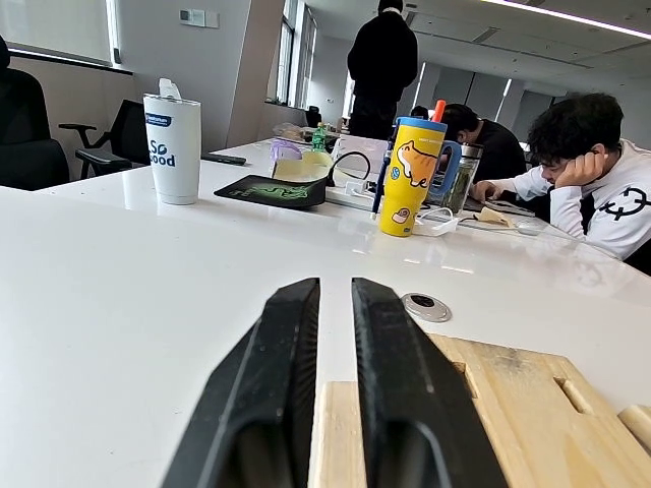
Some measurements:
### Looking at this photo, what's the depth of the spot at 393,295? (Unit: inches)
3.2 inches

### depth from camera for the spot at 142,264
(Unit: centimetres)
34.3 centimetres

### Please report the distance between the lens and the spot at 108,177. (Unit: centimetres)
62.4 centimetres

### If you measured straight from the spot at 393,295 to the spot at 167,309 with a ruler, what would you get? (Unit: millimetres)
263 millimetres

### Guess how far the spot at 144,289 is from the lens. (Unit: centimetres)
30.4 centimetres

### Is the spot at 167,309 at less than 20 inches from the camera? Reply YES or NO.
YES

